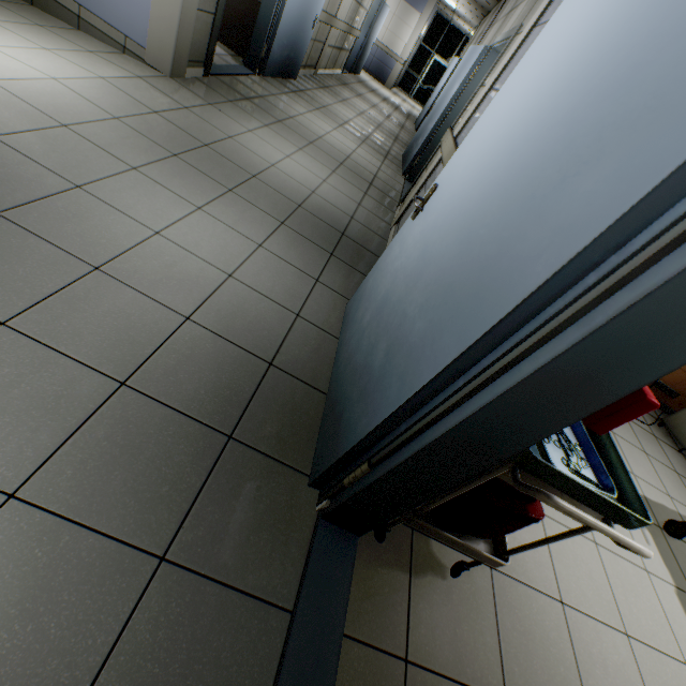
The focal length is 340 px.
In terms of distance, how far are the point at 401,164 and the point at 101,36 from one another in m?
4.91

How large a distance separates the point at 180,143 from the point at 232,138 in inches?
29.8

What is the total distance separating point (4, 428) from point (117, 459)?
36cm

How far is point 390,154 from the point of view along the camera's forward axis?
691 centimetres

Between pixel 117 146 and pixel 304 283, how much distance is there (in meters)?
1.68

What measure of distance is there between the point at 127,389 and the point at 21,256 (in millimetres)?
843

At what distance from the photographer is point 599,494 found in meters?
1.05

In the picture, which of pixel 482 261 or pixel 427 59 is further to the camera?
pixel 427 59

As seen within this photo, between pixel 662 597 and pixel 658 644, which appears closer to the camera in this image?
pixel 658 644

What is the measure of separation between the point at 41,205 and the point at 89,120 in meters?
1.18

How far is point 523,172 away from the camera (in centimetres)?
108

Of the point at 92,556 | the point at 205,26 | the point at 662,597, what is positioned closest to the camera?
the point at 92,556

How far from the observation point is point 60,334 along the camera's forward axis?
4.76 feet

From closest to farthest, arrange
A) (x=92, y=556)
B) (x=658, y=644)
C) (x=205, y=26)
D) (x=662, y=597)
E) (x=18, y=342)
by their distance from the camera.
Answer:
(x=92, y=556) → (x=18, y=342) → (x=658, y=644) → (x=662, y=597) → (x=205, y=26)

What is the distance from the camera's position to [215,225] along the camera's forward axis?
2.49 meters

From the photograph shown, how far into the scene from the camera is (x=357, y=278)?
9.95 ft

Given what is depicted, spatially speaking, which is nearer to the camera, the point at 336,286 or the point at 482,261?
the point at 482,261

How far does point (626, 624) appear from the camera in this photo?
2010 mm

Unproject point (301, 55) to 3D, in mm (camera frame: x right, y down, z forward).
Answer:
(-771, -5375, 6406)

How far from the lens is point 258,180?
3.28m

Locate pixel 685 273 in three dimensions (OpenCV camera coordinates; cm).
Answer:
(60, -12, 60)

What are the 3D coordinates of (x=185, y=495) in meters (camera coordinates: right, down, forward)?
(-0.60, 0.58, 1.31)

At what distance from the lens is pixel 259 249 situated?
2572 mm
